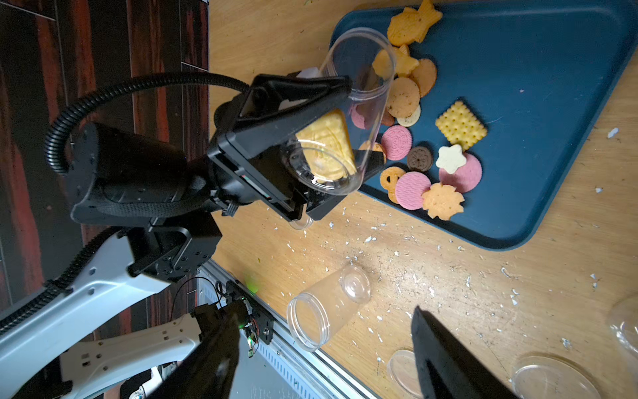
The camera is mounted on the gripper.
Suppose a check flags an error unless the orange cookie seen at (404,96) sits right of the gripper from the camera's view. Would the check pass?
Answer:
Yes.
Between the blue tray seen at (555,49) and the image centre, which has the larger pixel x-coordinate, the centre or the object?
Answer:
The object.
